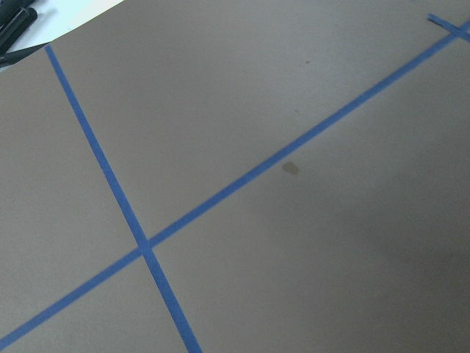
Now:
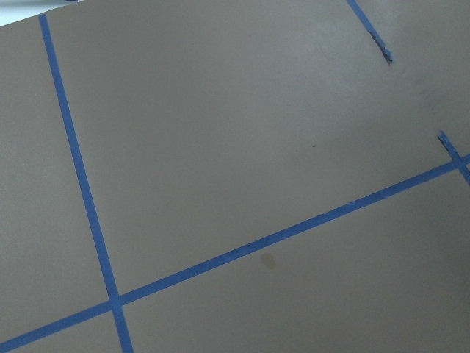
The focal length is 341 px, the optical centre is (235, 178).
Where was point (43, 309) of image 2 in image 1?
[76, 272]
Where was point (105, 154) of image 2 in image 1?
[116, 131]
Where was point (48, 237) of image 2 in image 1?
[73, 210]
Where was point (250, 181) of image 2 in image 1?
[254, 109]
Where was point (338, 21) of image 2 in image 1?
out of view
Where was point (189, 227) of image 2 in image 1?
[205, 163]
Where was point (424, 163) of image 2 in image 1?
[422, 43]
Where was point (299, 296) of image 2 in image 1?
[333, 188]
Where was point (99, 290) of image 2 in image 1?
[127, 241]
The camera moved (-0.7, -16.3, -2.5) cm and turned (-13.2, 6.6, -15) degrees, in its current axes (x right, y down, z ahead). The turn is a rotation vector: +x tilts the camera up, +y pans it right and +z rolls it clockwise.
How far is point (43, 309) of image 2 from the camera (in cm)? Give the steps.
In image 1: (76, 272)
Lens distortion: small
Without the rotation = (76, 272) rotated by (13.2, -6.6, 15) degrees = (20, 144)
Disparity in y = 144 − 309 = -165 px
Pixels from centre = 144 − 178 = -34 px
Depth = (focal length × move down − pixels from centre × move ahead) / disparity = (341 × (-16.3) − (-34) × (-2.5)) / (-165) = (-5558.3 − 85) / (-165) = -5643.3 / (-165) = 34.2 cm
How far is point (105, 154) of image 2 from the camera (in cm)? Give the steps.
In image 1: (116, 131)
Lens distortion: small
Without the rotation = (116, 131) rotated by (13.2, -6.6, 15) degrees = (89, 4)
Disparity in y = 4 − 154 = -150 px
Pixels from centre = 4 − 178 = -174 px
Depth = (focal length × move down − pixels from centre × move ahead) / disparity = (341 × (-16.3) − (-174) × (-2.5)) / (-150) = (-5558.3 − 435) / (-150) = -5993.3 / (-150) = 40.0 cm
